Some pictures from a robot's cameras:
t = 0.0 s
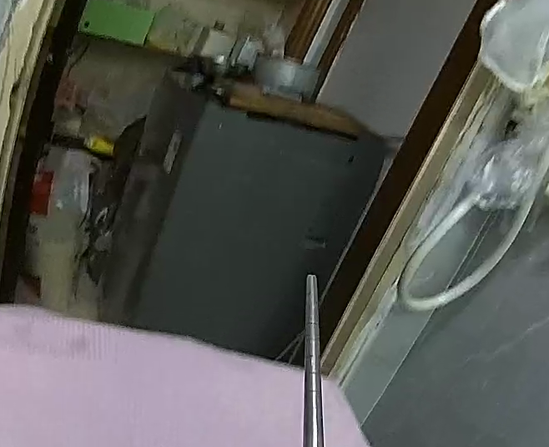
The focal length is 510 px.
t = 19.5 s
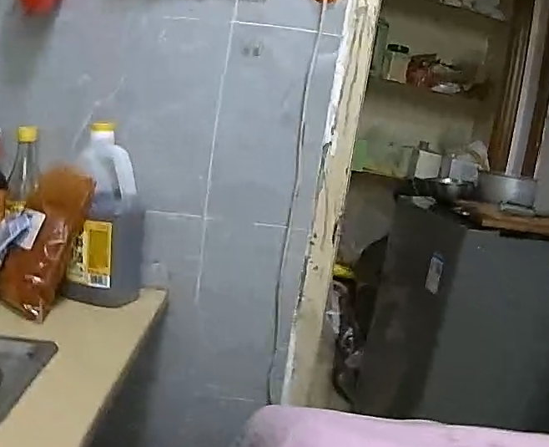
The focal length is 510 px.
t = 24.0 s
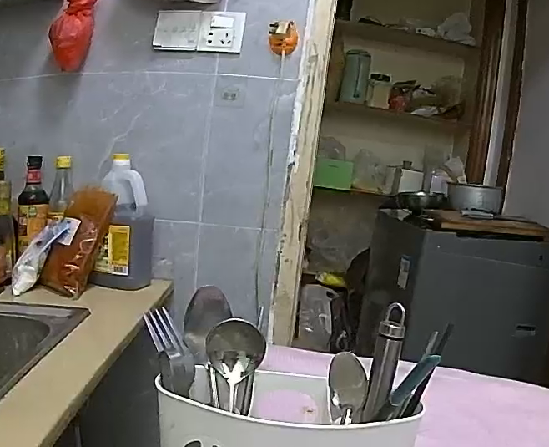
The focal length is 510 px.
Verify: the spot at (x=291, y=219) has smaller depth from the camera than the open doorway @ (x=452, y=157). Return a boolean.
true
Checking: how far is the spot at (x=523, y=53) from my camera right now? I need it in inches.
75.3 in
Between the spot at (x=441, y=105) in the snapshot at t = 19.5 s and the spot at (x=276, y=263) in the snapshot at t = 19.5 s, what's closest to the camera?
the spot at (x=276, y=263) in the snapshot at t = 19.5 s
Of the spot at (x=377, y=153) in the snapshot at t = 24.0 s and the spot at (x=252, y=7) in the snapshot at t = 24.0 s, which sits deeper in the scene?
the spot at (x=377, y=153) in the snapshot at t = 24.0 s
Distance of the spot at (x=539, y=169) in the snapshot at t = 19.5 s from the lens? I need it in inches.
68.4 in
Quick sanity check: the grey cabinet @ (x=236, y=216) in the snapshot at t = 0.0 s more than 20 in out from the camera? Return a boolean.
true
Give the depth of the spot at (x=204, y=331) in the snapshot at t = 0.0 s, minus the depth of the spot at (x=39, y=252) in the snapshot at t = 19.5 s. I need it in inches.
26.4 in
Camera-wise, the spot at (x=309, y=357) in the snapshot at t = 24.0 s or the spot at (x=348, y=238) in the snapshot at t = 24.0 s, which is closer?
the spot at (x=309, y=357) in the snapshot at t = 24.0 s
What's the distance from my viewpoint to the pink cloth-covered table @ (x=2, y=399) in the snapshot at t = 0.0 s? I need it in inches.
12.3 in
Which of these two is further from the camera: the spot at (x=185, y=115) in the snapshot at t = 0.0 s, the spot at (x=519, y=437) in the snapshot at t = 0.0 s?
the spot at (x=185, y=115) in the snapshot at t = 0.0 s
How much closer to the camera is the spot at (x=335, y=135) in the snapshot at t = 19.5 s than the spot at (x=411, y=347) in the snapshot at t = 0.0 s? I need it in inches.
9.4 in
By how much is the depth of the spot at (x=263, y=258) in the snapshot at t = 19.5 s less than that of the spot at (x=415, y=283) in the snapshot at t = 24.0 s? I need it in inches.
22.9 in
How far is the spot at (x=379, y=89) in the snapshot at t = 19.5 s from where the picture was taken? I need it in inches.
79.5 in
